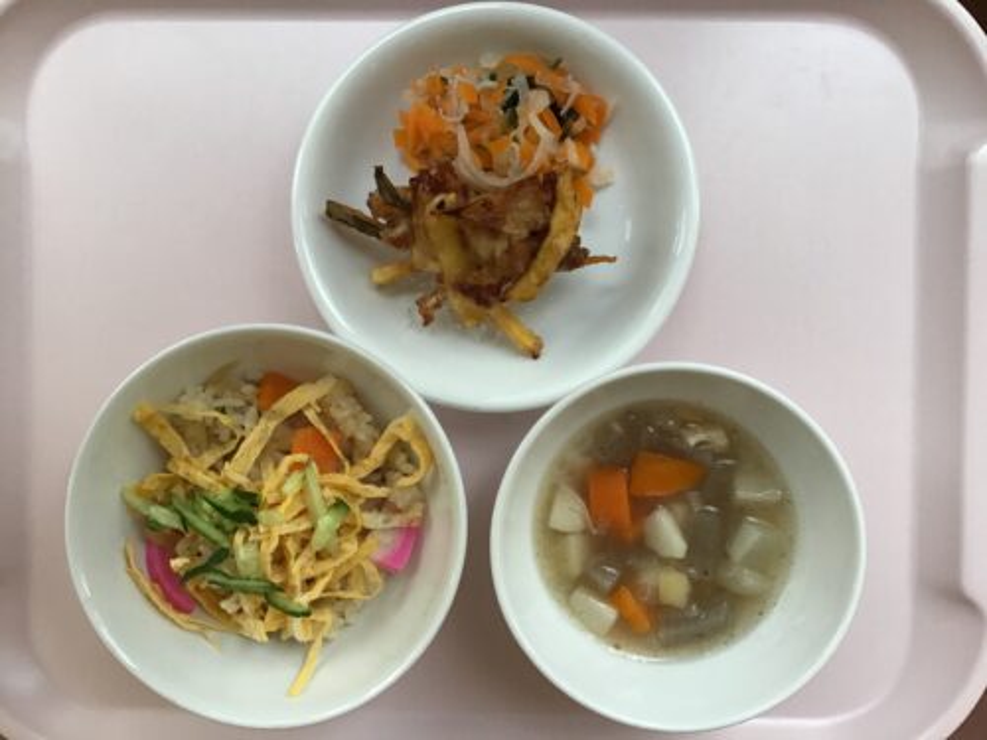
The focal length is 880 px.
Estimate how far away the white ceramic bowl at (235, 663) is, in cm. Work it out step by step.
Endpoints: (265, 323), (265, 727)
Actual size ≈ 14.1 cm
Apparent size = 727 - 323 = 404 px
Distance from the camera = focal length × actual size / apparent size = 880 × 14.1 / 404 = 30.7 cm
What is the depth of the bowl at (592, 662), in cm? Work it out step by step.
Endpoints: (488, 542), (865, 542)
Actual size ≈ 13.1 cm
Apparent size = 865 - 488 = 377 px
Distance from the camera = focal length × actual size / apparent size = 880 × 13.1 / 377 = 30.6 cm
